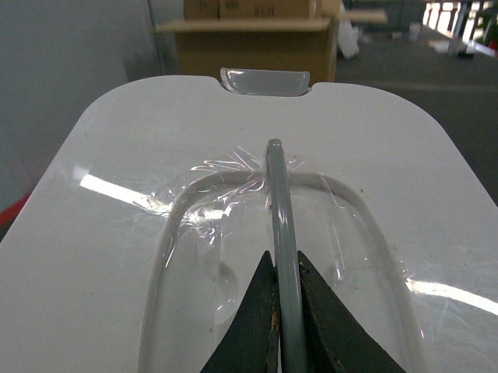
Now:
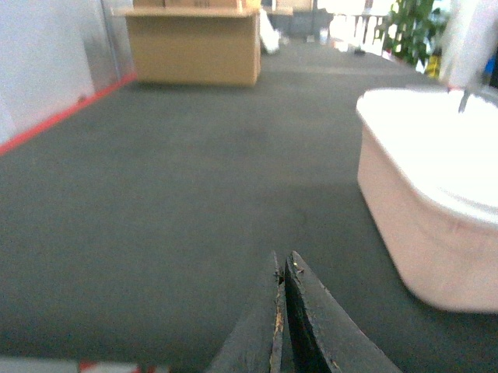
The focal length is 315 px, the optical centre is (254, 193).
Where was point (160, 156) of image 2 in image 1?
hidden
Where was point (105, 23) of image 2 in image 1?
[154, 37]
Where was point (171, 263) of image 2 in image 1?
out of view
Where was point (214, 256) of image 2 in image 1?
out of view
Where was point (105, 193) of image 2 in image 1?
hidden
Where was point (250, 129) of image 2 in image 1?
hidden
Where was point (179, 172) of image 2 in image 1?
hidden
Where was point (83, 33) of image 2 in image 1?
[125, 54]
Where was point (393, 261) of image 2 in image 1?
out of view
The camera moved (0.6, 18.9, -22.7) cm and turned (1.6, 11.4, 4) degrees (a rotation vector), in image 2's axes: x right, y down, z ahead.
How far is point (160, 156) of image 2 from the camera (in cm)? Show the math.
Same point in image 1: hidden, so can't triangulate
Depth ≈ 66.5 cm
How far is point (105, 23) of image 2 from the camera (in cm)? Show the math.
Same point in image 1: (154, 37)
Lens distortion: small
Corrected for the turn = (154, 37) rotated by (-1.6, -11.4, -4) degrees = (70, 44)
Disparity in x = 70 - 105 = -35 px
Pixels from centre = 70 - 254 = -184 px
Depth = (focal length · move right - pixels from centre · move ahead) / disparity = (315 · 0.6 - (-184) · (-22.7)) / (-35) = (189 - 4176.8) / (-35) = -3987.8 / (-35) = 113.9 cm
